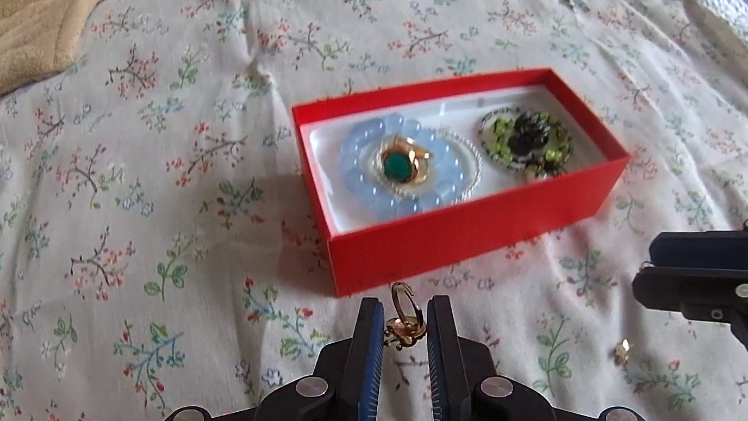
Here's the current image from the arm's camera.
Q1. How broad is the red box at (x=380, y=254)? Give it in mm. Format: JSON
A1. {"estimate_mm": 108}

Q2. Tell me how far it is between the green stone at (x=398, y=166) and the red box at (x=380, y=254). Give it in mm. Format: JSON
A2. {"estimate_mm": 47}

